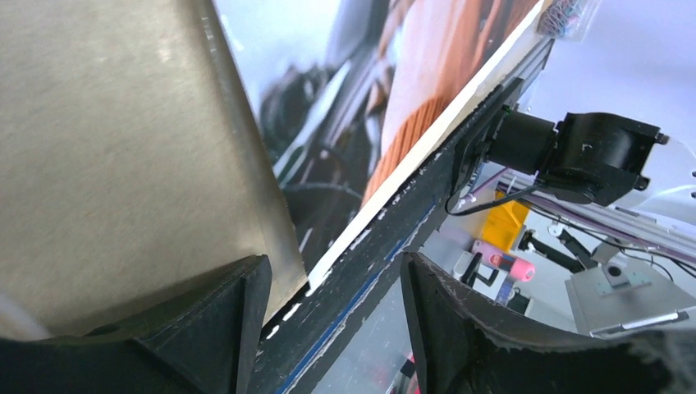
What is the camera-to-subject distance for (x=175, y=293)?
117 mm

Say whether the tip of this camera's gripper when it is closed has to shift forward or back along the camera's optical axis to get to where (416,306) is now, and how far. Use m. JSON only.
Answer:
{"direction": "back", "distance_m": 0.018}

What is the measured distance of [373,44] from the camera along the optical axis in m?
0.144

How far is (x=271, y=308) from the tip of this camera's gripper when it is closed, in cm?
5.2

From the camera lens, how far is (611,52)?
536 mm

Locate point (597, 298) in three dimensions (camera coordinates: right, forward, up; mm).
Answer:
(564, 808, -226)

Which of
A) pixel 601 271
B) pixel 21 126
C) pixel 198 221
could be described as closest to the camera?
pixel 21 126

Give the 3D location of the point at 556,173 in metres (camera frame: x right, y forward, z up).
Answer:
(0.205, 0.353, 0.027)

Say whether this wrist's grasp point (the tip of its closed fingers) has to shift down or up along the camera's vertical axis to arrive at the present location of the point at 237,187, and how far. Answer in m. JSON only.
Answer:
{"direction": "up", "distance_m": 0.029}

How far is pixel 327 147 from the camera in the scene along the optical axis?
0.473ft

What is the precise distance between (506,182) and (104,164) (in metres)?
0.733

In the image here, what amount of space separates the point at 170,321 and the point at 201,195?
44 mm

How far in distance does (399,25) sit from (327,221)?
0.094m

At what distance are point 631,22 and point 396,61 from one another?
0.545m

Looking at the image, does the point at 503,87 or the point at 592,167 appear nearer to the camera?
the point at 592,167

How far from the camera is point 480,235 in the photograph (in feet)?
2.855

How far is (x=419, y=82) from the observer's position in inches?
7.82

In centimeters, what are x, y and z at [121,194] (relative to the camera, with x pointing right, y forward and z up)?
(-5.8, 8.8, 0.2)

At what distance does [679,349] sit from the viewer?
3.2cm

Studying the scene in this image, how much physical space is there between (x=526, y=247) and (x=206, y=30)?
1499mm

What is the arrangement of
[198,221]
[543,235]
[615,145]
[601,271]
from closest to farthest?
[198,221], [615,145], [601,271], [543,235]

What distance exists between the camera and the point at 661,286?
722 millimetres

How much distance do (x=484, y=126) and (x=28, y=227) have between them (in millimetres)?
368

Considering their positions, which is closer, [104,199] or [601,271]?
[104,199]

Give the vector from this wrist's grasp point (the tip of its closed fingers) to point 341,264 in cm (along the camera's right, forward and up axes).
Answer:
(0.1, 7.5, -1.5)

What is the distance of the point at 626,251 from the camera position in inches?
31.13

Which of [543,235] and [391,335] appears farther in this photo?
[543,235]
